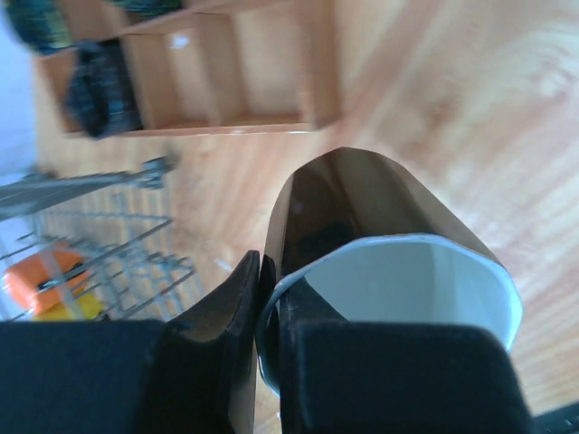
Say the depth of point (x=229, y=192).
369 millimeters
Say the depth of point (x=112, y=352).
32 millimeters
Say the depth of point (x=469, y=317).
133 millimeters
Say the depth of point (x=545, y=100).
195 millimeters
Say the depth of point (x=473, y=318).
131 millimeters
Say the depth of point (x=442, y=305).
148 millimeters
